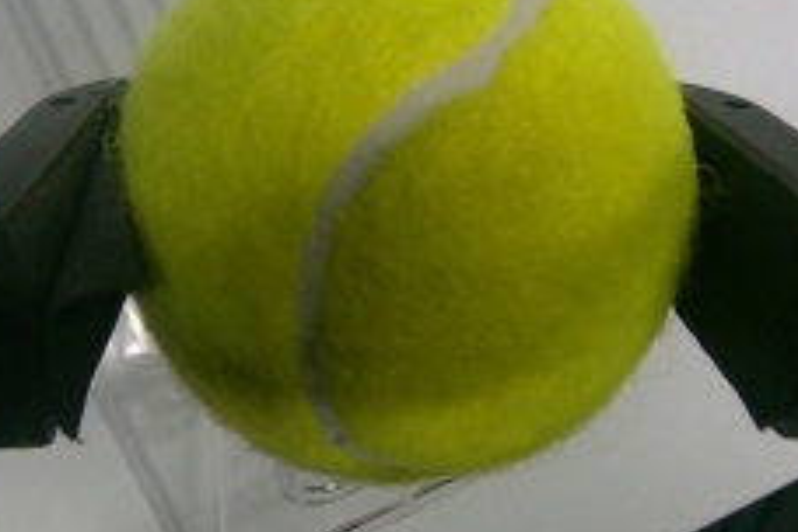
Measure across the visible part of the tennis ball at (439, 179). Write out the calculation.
Real size ≈ 5.2 cm
Edges: (140, 227), (687, 140)
Apparent size = sqrt((687 - 140)^2 + (227 - 140)^2) = 554 px
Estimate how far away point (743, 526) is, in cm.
34.0
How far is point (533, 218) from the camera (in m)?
0.061
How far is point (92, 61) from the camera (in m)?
0.204
